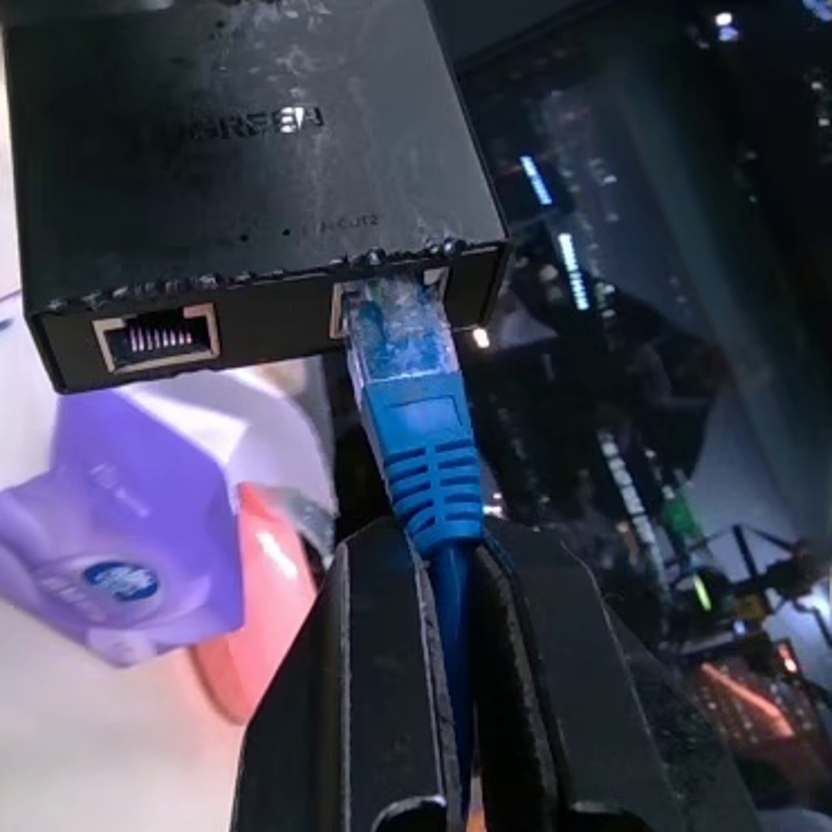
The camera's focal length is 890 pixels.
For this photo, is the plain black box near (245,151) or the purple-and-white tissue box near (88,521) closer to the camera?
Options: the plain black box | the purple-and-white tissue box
the plain black box

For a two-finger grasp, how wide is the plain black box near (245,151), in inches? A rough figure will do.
2 inches

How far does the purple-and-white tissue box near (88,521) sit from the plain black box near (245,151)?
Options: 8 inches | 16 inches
8 inches

